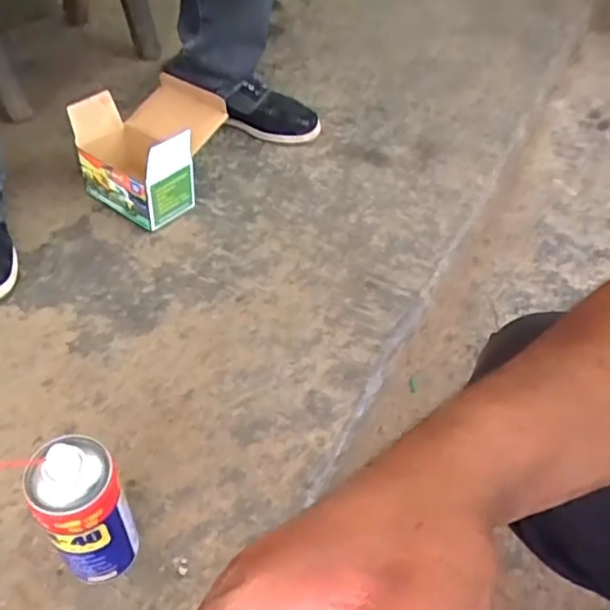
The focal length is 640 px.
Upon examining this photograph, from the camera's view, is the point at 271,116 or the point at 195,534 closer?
the point at 195,534

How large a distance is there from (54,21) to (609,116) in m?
1.12

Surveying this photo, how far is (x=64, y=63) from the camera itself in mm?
1154

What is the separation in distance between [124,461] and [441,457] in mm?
501

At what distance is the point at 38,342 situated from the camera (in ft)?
2.47

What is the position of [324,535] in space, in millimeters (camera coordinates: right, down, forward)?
(6, 72, 199)

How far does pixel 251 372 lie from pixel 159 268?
8.21 inches

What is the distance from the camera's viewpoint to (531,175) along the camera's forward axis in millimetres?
1049

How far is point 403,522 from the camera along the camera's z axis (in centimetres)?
20.1

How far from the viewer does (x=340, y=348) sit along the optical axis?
768mm

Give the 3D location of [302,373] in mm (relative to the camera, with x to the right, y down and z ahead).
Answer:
(-2, 80, 746)

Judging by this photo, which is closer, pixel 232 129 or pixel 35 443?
pixel 35 443

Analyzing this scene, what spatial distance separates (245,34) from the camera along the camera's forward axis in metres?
0.97

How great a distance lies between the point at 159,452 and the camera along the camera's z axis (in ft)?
2.17

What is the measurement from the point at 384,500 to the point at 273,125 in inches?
36.17

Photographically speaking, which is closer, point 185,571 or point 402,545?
point 402,545

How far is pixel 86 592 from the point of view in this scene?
0.56 metres

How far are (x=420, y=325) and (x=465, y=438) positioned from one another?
0.61 m

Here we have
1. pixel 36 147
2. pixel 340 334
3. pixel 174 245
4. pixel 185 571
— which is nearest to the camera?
pixel 185 571

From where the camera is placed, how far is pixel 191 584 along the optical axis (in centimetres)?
57.0

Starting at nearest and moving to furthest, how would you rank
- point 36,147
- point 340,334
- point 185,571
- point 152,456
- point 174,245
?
point 185,571, point 152,456, point 340,334, point 174,245, point 36,147

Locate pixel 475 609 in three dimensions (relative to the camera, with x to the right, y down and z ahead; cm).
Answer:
(4.9, 8.7, 18.3)

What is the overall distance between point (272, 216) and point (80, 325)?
30.3 cm
